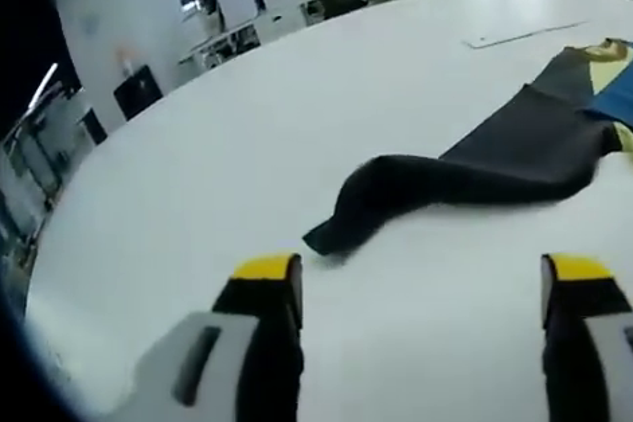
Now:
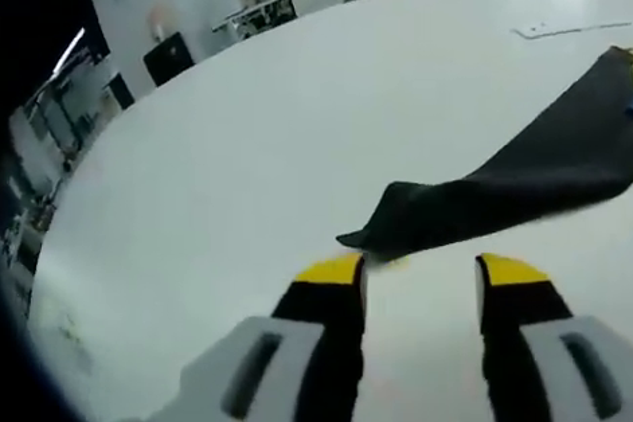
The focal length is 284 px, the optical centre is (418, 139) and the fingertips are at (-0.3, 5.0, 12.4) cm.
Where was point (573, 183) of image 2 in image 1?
[525, 185]
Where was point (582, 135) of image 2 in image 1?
[531, 140]
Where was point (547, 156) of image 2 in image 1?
[499, 159]
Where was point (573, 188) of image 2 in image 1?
[525, 190]
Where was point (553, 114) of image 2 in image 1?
[500, 120]
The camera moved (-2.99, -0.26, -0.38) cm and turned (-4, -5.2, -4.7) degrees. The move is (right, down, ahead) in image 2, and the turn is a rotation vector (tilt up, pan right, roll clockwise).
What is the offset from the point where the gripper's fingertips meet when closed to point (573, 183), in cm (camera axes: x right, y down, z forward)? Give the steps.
Same point in image 1: (525, 185)
Lens distortion: too large to triangulate
Depth by eye ~ 19.8 cm
Right of the camera ~ 12.2 cm
Down from the camera ~ 3.5 cm
From the fingertips = (right, down, depth) - fingertips = (12.2, 3.5, 19.8) - (-0.3, 5.0, 12.4) = (12.5, -1.5, 7.4) cm
Would closing now pinch that exact spot? no
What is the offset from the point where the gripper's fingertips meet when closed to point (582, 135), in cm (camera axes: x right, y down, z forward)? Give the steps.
Same point in image 1: (531, 140)
Lens distortion: too large to triangulate
Depth by eye ~ 24.3 cm
Right of the camera ~ 16.0 cm
Down from the camera ~ -0.4 cm
From the fingertips = (right, down, depth) - fingertips = (16.0, -0.4, 24.3) - (-0.3, 5.0, 12.4) = (16.3, -5.4, 11.9) cm
Would closing now pinch that exact spot? no
